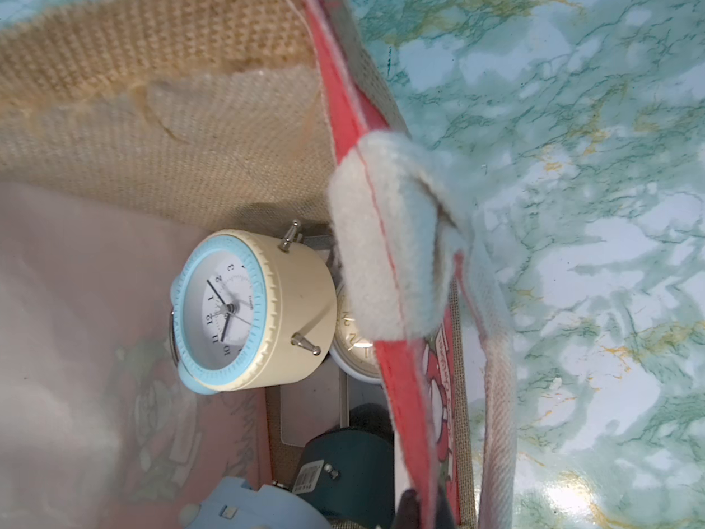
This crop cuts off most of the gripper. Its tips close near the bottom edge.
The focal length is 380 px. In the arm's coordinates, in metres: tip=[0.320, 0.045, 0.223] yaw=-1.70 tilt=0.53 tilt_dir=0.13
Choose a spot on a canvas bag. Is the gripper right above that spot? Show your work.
Canvas bag: at (149, 100)
Where the gripper would land: (441, 380)
Offset right in the image ~ -0.070 m
Offset up in the image ~ 0.101 m
Image right, in the arm's axes = (cos(yaw), sin(yaw)) = (cos(-1.70), sin(-1.70)) = (-0.129, -0.992)
Image up, in the arm's axes = (-sin(yaw), cos(yaw)) = (0.992, -0.129)
Move = offset right * image right + offset up * image up = -0.070 * (-0.129, -0.992) + 0.101 * (0.992, -0.129) = (0.109, 0.056) m
Target = tip + move = (0.320, 0.045) + (0.109, 0.056) = (0.429, 0.101) m
Length of the move = sqrt(0.109**2 + 0.056**2) = 0.123 m
Lined up (within 0.02 m)? 0.123 >= 0.02, so no
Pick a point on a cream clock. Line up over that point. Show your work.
Cream clock: at (254, 300)
Where the gripper would land: (441, 380)
Offset right in the image ~ -0.087 m
Offset up in the image ~ 0.054 m
Image right, in the arm's axes = (cos(yaw), sin(yaw)) = (cos(-1.70), sin(-1.70)) = (-0.129, -0.992)
Image up, in the arm's axes = (-sin(yaw), cos(yaw)) = (0.992, -0.129)
Move = offset right * image right + offset up * image up = -0.087 * (-0.129, -0.992) + 0.054 * (0.992, -0.129) = (0.065, 0.079) m
Target = tip + move = (0.320, 0.045) + (0.065, 0.079) = (0.385, 0.124) m
Length of the move = sqrt(0.065**2 + 0.079**2) = 0.102 m
Lined up to begin with (within 0.02 m)? 0.102 >= 0.02, so no
